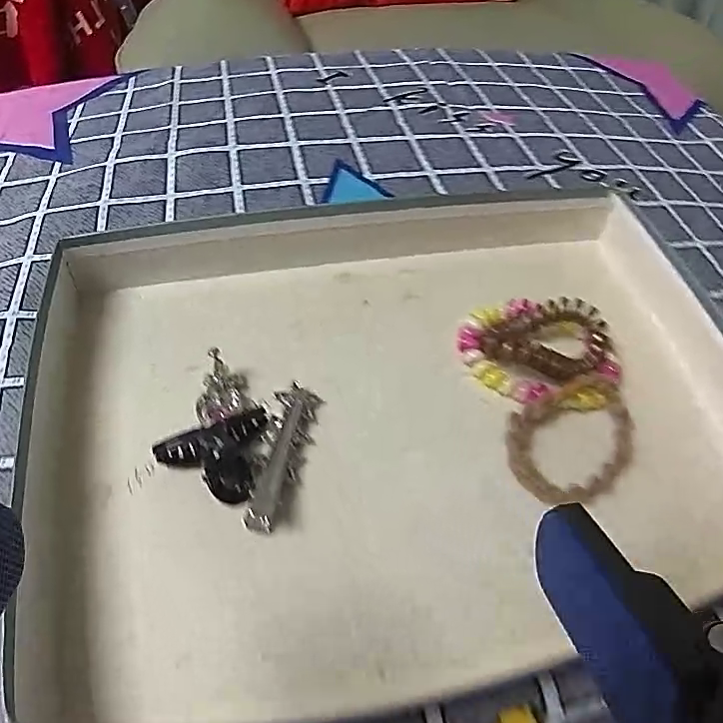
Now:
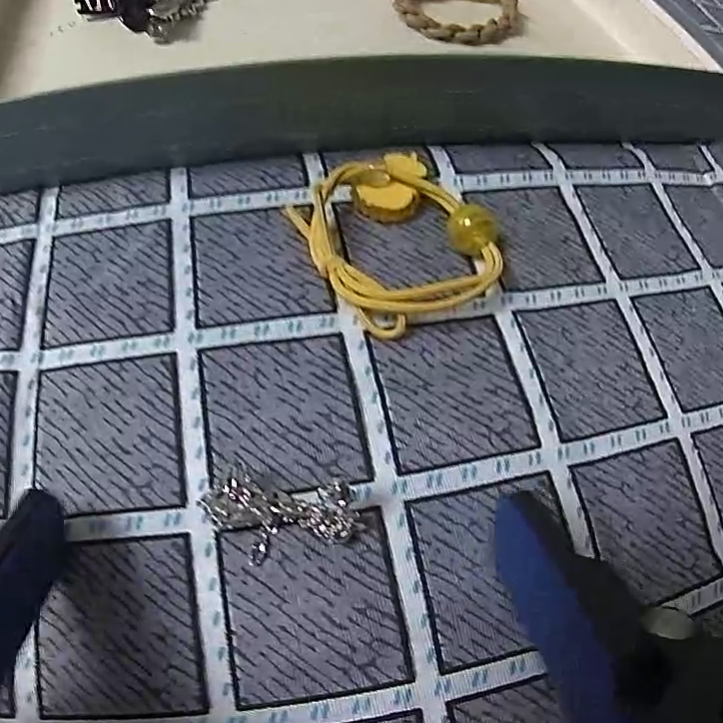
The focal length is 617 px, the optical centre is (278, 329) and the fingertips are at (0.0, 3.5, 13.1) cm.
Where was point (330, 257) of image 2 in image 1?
out of view
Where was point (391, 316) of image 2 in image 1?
out of view
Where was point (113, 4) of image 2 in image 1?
[197, 454]
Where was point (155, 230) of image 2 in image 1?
out of view
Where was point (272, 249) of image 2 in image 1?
out of view
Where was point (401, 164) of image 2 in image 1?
[515, 722]
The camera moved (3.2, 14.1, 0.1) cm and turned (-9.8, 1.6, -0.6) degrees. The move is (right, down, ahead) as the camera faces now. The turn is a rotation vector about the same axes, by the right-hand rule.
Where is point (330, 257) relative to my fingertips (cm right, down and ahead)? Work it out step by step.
Same point in image 1: out of view, so can't triangulate
Depth ≈ 15.1 cm
Right of the camera = (x − centre x) × depth / focal length = (330 − 278) × 15.1 / 617 = 1.3 cm
Down from the camera = (y − centre y) × depth / focal length = (257 − 329) × 15.1 / 617 = -1.8 cm
Offset = (right, down, depth) − fingertips = (1.3, -1.8, 15.1) − (0.0, 3.5, 13.1) = (1.3, -5.3, 2.0) cm
Between the fingers? no
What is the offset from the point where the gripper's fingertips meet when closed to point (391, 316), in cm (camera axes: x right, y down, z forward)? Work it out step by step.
Same point in image 1: out of view, so can't triangulate
Depth ≈ 14.8 cm
Right of the camera = (x − centre x) × depth / focal length = (391 − 278) × 14.8 / 617 = 2.7 cm
Down from the camera = (y − centre y) × depth / focal length = (316 − 329) × 14.8 / 617 = -0.3 cm
Offset = (right, down, depth) − fingertips = (2.7, -0.3, 14.8) − (0.0, 3.5, 13.1) = (2.7, -3.8, 1.7) cm
Between the fingers? no
